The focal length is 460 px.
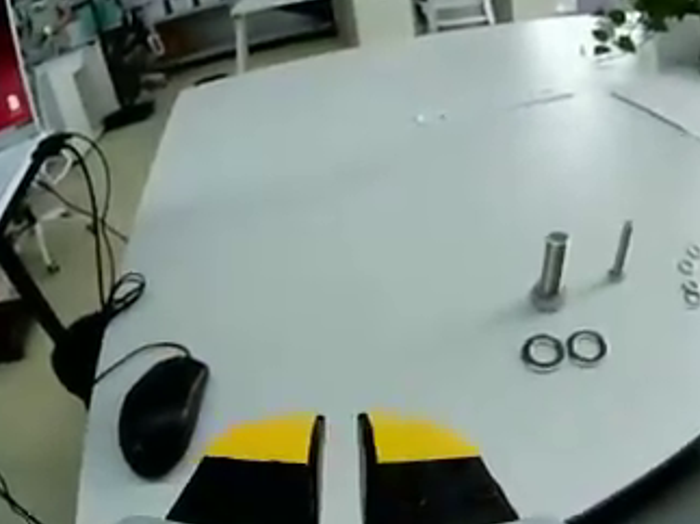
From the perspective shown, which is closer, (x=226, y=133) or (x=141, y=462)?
(x=141, y=462)

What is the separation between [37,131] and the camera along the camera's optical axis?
0.404m

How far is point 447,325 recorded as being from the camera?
14.96 inches

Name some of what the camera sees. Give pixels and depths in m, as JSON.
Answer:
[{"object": "white table", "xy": [328, 226], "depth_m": 0.518}]

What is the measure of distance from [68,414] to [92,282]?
73.7cm

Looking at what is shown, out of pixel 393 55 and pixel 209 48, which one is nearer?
pixel 393 55

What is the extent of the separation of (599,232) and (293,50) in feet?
14.764

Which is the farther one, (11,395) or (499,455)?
(11,395)

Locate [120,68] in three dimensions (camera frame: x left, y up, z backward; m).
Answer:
(2.025, 1.664, -3.410)

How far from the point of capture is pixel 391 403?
329mm

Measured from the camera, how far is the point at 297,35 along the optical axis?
4701 mm

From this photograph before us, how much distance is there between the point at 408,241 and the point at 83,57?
3737mm

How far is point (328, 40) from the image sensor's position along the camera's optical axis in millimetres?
4461

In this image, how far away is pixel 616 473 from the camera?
246 millimetres

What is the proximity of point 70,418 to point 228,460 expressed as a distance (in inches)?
62.66

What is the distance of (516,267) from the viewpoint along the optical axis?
1.368ft

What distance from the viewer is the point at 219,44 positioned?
460.9 cm

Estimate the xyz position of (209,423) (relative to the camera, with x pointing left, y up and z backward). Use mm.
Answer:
(109, -130, -335)
